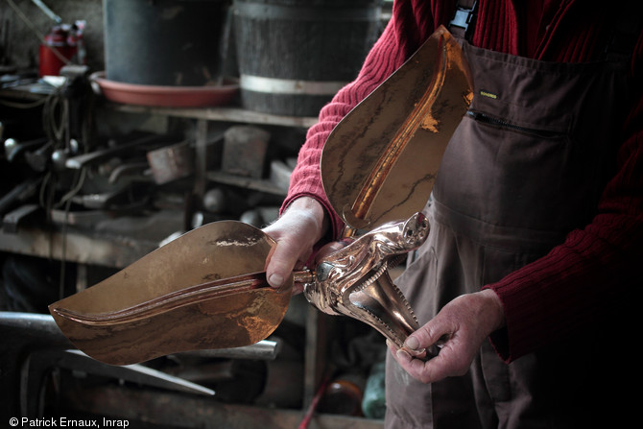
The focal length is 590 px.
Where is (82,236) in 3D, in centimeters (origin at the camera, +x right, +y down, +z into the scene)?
(-97, 9, 240)

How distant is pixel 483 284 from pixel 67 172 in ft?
8.16

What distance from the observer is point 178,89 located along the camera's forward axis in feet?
7.50

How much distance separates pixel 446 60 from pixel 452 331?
0.35 meters

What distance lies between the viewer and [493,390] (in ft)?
3.20

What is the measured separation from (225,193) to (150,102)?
465 millimetres

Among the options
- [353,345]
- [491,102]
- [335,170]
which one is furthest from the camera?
[353,345]

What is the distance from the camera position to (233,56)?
286cm

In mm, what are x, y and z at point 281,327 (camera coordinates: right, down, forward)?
(-175, 499, 2605)

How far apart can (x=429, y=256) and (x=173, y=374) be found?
68.2 inches

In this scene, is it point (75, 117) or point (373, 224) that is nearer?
point (373, 224)

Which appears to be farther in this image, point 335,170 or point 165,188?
point 165,188

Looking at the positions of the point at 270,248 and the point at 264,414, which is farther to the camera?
the point at 264,414

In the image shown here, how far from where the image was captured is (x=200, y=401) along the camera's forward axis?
2.50 m

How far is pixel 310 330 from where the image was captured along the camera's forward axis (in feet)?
7.73

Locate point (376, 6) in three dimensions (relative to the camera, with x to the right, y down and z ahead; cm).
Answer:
(20, -76, 215)

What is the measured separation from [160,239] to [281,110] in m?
0.70

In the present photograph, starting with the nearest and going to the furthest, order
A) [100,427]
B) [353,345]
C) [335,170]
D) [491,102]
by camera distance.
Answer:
1. [335,170]
2. [491,102]
3. [100,427]
4. [353,345]

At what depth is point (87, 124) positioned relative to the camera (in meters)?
2.47

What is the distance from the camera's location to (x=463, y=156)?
978 millimetres

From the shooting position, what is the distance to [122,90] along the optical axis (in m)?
2.33

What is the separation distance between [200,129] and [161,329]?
180cm

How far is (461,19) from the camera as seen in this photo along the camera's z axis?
0.95m
